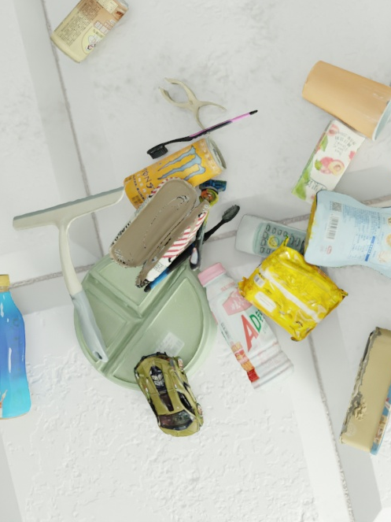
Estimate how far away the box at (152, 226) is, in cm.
103.4
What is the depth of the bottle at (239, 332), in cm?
106.2
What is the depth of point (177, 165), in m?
1.035
